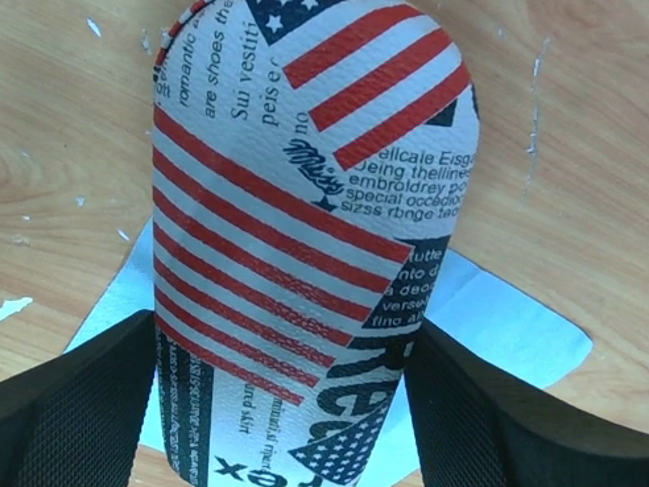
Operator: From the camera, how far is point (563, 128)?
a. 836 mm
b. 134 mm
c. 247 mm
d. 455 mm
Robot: b.
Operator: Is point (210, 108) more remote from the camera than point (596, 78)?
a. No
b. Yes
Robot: a.
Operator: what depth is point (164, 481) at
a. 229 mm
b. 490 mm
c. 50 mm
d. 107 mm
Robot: a.
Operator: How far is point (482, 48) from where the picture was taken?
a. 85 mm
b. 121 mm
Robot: b.
